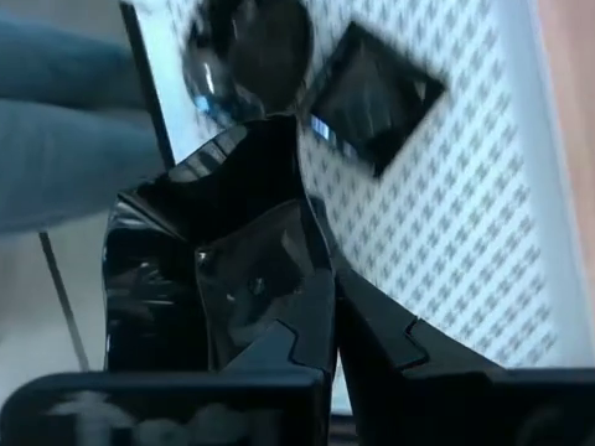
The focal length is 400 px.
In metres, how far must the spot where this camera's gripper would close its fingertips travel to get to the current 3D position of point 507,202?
0.143

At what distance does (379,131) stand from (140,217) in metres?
0.134

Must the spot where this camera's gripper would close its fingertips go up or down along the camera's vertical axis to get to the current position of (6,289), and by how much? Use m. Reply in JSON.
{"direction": "down", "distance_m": 0.338}

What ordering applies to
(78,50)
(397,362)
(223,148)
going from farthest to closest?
1. (78,50)
2. (223,148)
3. (397,362)

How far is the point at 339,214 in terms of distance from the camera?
256 millimetres

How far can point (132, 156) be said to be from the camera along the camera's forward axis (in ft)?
2.686

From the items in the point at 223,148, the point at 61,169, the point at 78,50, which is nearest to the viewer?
the point at 223,148

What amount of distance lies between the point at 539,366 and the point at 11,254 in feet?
8.089

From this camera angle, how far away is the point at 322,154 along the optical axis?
25.3 cm

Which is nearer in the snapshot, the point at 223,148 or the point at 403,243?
the point at 223,148

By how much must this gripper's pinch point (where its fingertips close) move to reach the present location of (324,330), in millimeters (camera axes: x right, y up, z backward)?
(-8, -1, 38)

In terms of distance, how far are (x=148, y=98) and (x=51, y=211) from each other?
51.0 centimetres

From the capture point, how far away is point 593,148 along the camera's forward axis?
188 mm

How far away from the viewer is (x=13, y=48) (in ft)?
2.132

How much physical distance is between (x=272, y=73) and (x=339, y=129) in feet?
0.163

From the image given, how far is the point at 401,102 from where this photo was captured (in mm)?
217

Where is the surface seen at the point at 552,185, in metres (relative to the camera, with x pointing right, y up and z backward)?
(0.127, 0.019, -0.197)

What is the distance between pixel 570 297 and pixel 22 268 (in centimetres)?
241.5

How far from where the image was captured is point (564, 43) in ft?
0.608

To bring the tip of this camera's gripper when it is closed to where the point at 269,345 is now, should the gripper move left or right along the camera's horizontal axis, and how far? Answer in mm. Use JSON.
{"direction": "left", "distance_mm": 17}

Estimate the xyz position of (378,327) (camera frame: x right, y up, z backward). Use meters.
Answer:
(0.015, -0.019, -0.073)

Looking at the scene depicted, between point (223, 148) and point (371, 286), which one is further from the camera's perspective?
point (223, 148)

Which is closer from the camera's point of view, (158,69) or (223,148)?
(223,148)

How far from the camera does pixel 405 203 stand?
0.770 feet

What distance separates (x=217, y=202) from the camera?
0.640ft

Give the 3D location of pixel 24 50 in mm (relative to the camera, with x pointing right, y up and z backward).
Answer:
(-452, 286, -668)
